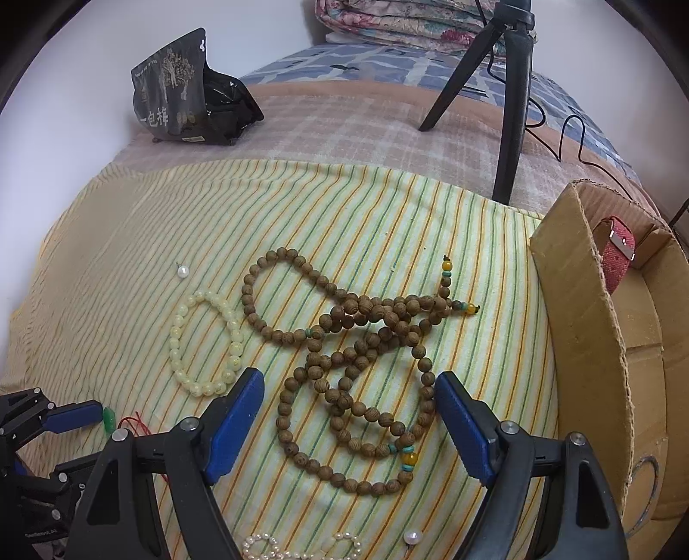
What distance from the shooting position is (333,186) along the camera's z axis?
0.600ft

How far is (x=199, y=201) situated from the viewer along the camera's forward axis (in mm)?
191

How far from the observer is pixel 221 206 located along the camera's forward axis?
18.5 centimetres

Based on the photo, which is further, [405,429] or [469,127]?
[469,127]

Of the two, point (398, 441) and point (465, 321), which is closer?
point (398, 441)

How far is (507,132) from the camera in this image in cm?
14.2

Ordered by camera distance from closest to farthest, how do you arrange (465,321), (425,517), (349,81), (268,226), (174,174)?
(425,517), (465,321), (268,226), (174,174), (349,81)

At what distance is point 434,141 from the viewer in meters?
0.22

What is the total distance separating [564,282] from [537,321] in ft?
0.10

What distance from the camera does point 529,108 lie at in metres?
0.33

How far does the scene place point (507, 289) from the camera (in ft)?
0.45

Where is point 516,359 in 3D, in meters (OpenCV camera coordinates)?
(0.091, 0.032, 0.119)

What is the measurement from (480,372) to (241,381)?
113 millimetres

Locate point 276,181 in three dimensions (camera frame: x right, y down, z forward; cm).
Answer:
(-5.5, -9.4, 19.1)

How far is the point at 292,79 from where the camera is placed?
1.226 ft

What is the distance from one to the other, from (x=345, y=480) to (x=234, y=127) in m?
0.33

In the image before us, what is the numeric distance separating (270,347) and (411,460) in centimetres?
8.8

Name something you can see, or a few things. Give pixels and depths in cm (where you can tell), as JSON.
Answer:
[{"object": "cardboard box", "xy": [581, 323]}, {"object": "brown wooden beads", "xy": [357, 357], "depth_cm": 12.5}]
